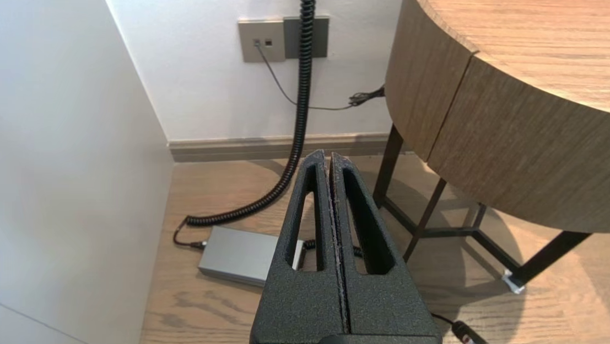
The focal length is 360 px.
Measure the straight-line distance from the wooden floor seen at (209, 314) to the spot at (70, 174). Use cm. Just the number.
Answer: 38.5
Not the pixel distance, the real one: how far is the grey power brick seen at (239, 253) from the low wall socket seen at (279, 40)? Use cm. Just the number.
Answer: 43.3
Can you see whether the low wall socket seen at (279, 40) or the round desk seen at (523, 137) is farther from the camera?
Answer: low wall socket
